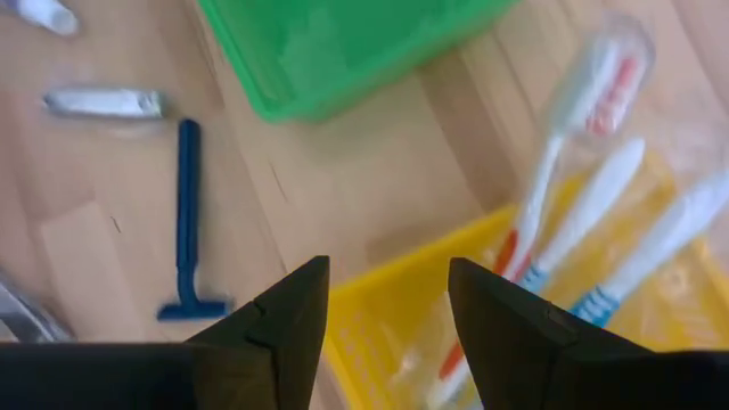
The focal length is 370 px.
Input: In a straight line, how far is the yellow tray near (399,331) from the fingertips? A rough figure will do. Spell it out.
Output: ninety-two millimetres
